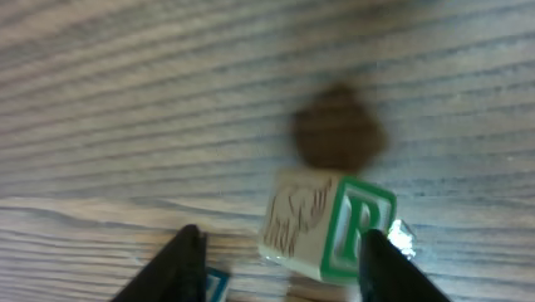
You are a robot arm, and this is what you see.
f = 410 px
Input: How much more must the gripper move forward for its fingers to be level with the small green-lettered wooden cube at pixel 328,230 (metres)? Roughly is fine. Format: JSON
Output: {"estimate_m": 0.02}
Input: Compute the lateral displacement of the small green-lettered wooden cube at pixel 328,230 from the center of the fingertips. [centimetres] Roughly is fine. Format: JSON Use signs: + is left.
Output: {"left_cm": -1}
